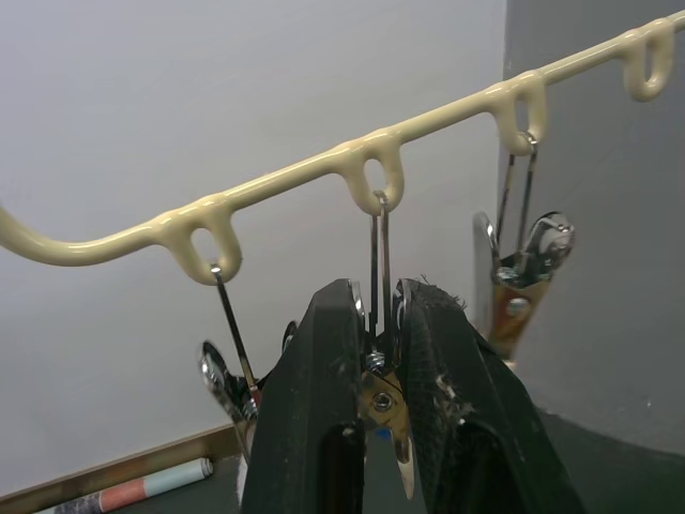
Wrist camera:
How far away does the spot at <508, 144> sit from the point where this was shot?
13.6 cm

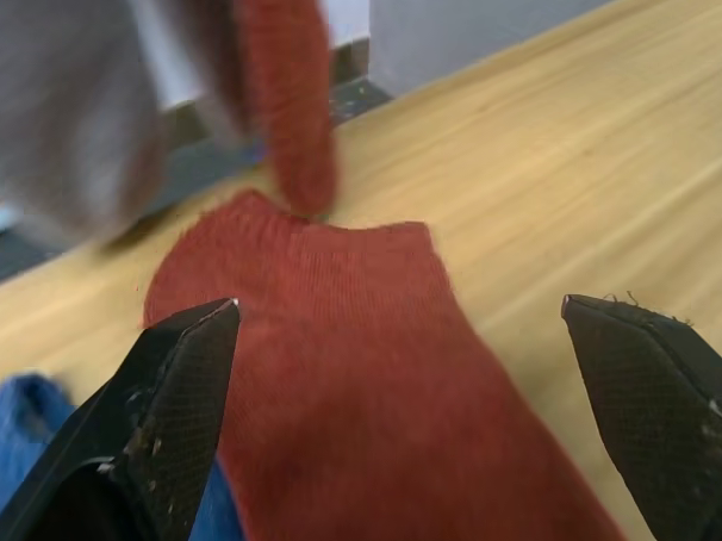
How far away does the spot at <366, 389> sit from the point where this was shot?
13.0 cm

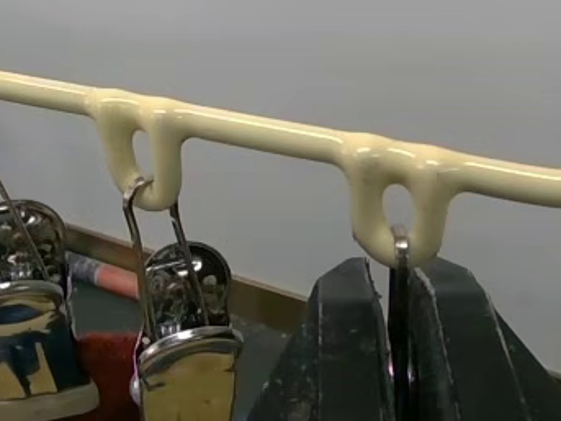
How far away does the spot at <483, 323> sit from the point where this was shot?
7.5 cm

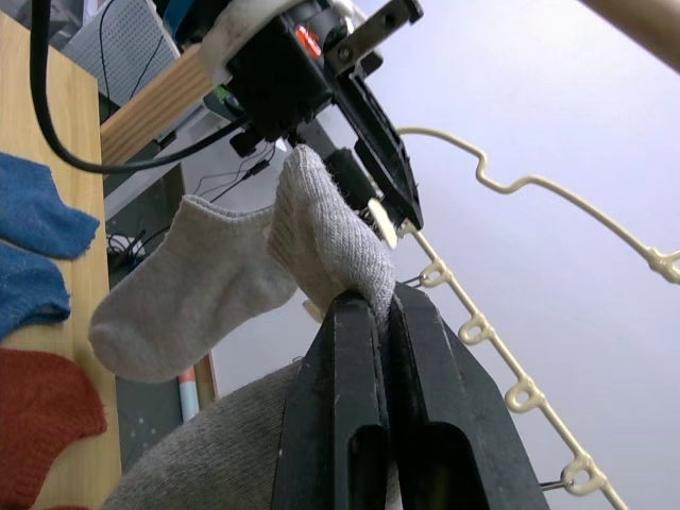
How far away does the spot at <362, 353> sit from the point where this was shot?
6.9 cm

